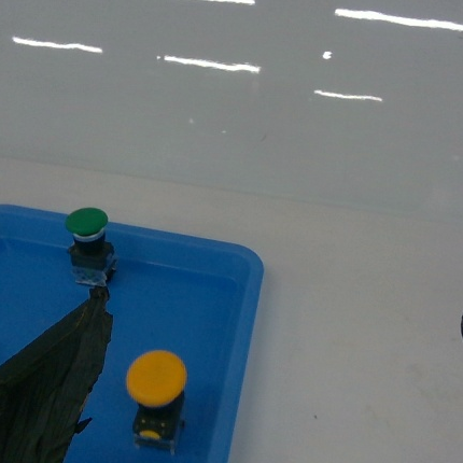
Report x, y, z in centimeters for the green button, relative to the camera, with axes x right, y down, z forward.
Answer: (-14.9, 0.3, 39.8)
